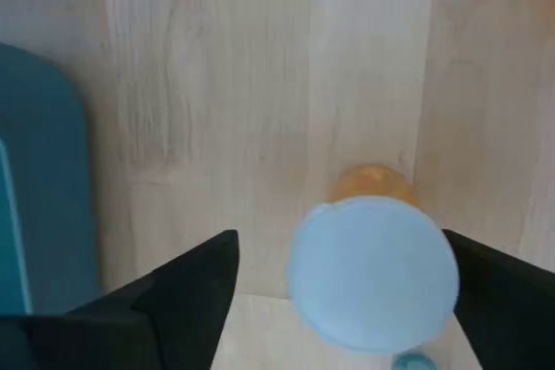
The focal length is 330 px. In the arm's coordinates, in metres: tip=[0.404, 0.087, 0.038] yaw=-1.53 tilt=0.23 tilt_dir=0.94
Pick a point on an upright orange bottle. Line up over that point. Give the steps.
Upright orange bottle: at (374, 269)
Where the gripper would land: (338, 246)
Offset right in the picture ≈ 0.011 m
Offset up in the picture ≈ 0.004 m
Picture right, in the arm's axes = (cos(yaw), sin(yaw)) = (cos(-1.53), sin(-1.53)) = (0.041, -0.999)
Picture up, in the arm's axes = (-sin(yaw), cos(yaw)) = (0.999, 0.041)
Move = offset right · picture right + offset up · picture up = 0.011 · (0.041, -0.999) + 0.004 · (0.999, 0.041) = (0.004, -0.011) m
Target = tip + move = (0.404, 0.087) + (0.004, -0.011) = (0.408, 0.076) m
Length of the move = √(0.004² + (-0.011)²) = 0.012 m
Already lined up (within 0.02 m)? 0.012 < 0.02, so yes
